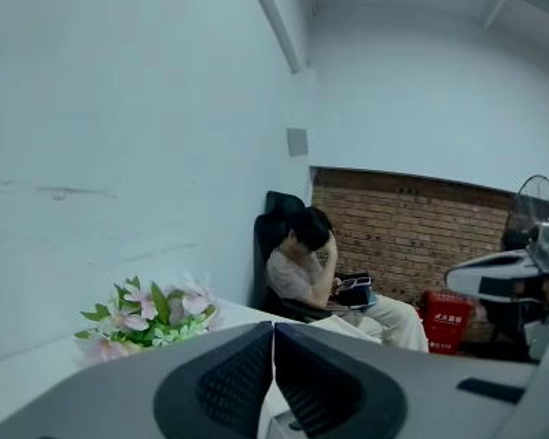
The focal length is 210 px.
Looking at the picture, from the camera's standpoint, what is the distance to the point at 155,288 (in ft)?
0.929

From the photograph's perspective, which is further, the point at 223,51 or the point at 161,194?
the point at 223,51

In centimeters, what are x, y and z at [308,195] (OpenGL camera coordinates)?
(28.5, 20.5, -173.8)

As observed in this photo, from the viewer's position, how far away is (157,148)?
479mm

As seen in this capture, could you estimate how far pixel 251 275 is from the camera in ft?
3.928

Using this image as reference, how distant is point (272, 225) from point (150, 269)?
777mm

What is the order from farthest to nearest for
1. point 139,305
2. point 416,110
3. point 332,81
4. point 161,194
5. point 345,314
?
point 332,81 → point 416,110 → point 345,314 → point 161,194 → point 139,305

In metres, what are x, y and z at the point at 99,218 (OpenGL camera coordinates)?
(-0.365, 0.002, -0.357)

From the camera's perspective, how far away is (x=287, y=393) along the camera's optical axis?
88mm

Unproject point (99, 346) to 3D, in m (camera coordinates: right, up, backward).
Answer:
(-0.223, -0.162, -0.192)

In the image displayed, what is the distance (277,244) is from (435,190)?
1402 mm

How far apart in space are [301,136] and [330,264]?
99.3 centimetres

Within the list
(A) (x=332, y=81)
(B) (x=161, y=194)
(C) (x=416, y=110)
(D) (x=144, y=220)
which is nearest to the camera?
(D) (x=144, y=220)

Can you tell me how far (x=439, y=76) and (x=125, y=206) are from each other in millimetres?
2294

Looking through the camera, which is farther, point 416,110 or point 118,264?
point 416,110

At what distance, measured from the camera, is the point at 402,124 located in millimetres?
1399

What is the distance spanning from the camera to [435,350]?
126.1 centimetres

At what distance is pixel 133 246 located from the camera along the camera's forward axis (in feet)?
1.467

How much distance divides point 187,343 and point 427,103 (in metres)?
2.047

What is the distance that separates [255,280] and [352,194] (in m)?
1.061

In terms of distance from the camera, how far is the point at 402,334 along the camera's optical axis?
0.806m

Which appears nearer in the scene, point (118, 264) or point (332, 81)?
point (118, 264)

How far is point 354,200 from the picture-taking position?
167.9 cm
